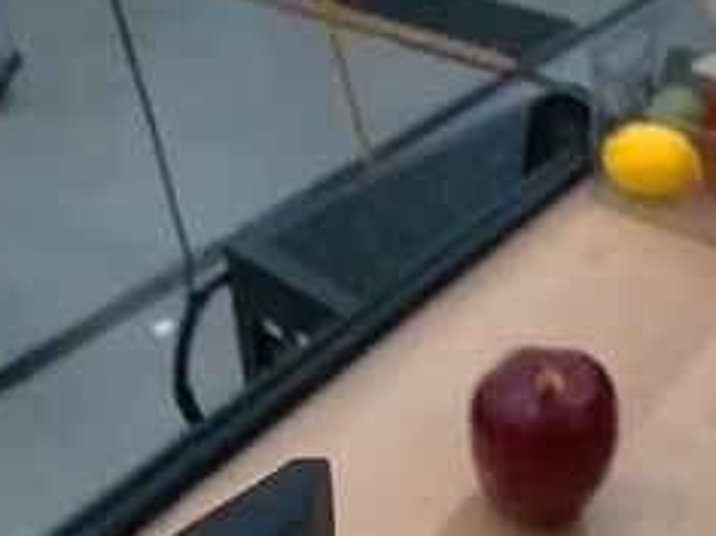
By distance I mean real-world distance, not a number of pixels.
A straight line from the point at (549, 68) to the point at (345, 327) would be 2.55 metres long.
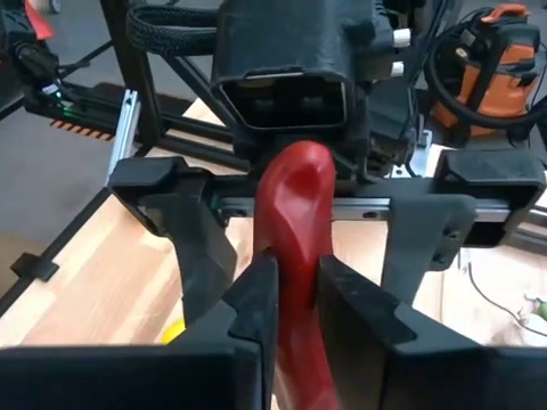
A straight line from the point at (58, 324) to the point at (194, 248) would be 0.36 metres long.
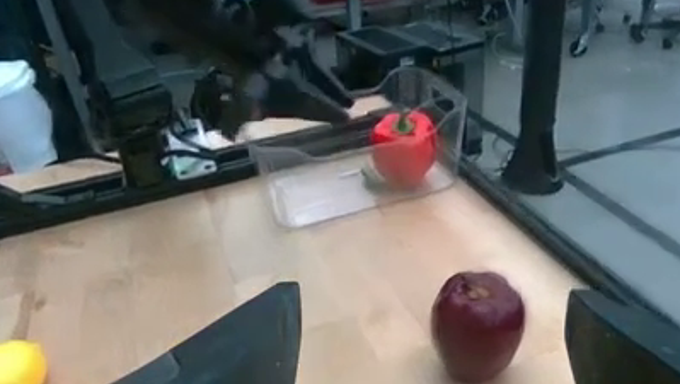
A straight line from the point at (346, 285) to the point at (16, 381) would be 0.28 metres long.
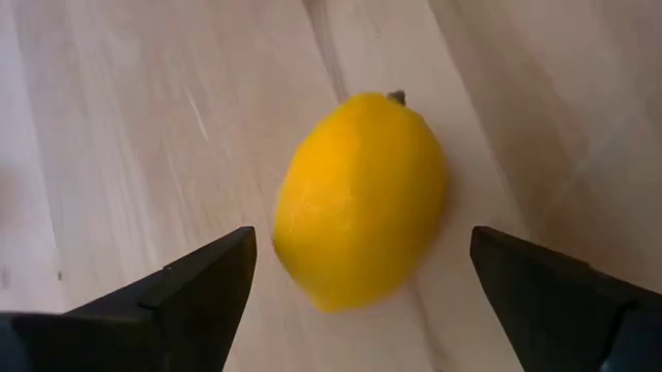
A straight line from the point at (220, 113) to the point at (530, 247) would be 0.14 metres long.
